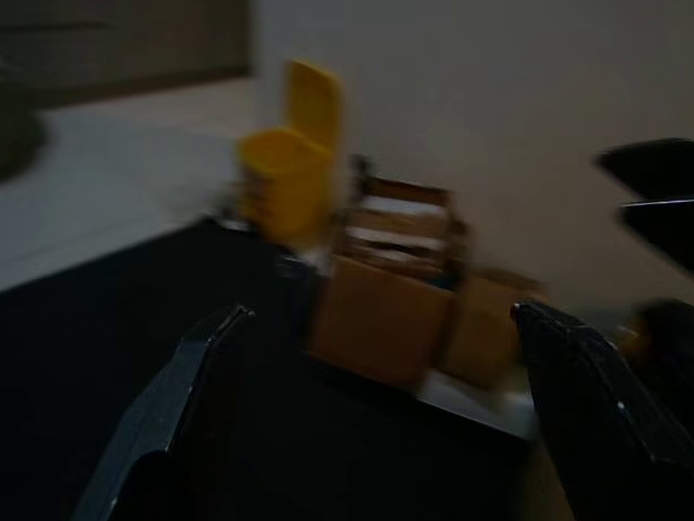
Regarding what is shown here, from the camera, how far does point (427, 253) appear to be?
2.981ft

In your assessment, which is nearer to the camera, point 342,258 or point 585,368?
point 585,368

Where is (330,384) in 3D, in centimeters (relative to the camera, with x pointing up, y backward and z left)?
(-26.8, -98.7, 3.6)

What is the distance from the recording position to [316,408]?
0.94 m

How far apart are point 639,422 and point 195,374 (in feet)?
0.23

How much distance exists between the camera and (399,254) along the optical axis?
89.7 centimetres

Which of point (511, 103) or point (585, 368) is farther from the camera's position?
point (511, 103)

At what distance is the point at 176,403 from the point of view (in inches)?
2.83

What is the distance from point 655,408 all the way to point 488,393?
0.91 meters

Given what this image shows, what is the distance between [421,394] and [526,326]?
87.7 centimetres

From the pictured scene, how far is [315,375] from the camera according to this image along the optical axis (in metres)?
1.00

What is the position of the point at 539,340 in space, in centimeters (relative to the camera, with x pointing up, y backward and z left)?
(-1.7, -9.8, -4.2)

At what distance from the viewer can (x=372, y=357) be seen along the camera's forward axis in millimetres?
936

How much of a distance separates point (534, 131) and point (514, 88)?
9.1 cm

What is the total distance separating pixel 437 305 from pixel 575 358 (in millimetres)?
823

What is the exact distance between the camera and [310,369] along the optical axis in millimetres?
1010

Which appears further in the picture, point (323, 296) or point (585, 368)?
point (323, 296)

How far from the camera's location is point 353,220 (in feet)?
3.01

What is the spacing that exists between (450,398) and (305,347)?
0.34m

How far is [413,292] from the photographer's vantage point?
0.90 meters

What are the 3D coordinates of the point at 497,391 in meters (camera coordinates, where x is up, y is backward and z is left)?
(-0.263, -0.915, -0.304)
